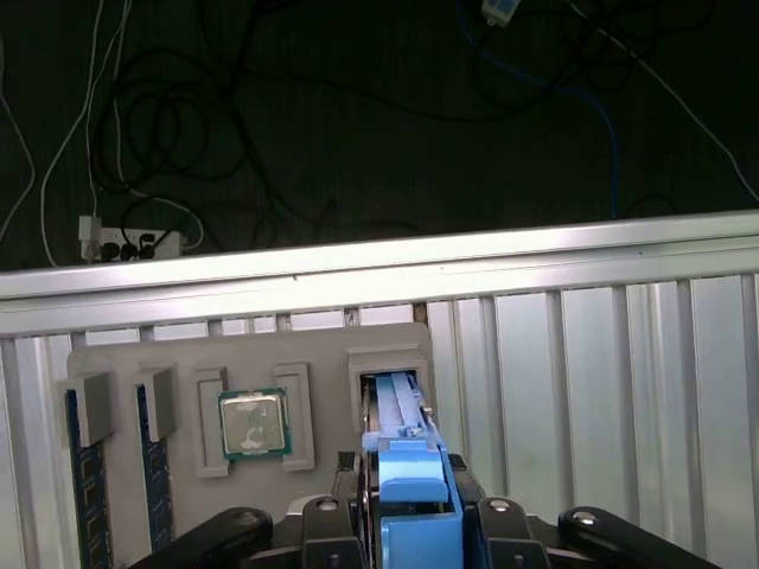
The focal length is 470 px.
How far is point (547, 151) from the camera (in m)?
1.101
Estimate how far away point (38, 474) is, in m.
0.271
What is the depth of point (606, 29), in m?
1.091
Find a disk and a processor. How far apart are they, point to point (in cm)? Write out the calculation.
Disk: pixel (397, 409), depth ≈ 17.8 cm
Processor: pixel (252, 423), depth ≈ 25.4 cm
Difference across the image ≈ 8.1 cm
Depth difference = 25.4 - 17.8 = 7.6 cm
Distance = √(difference across the image² + depth difference²) = √(8.1² + 7.6²) = 11.1 cm
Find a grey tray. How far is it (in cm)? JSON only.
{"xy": [313, 355], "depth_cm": 26.6}
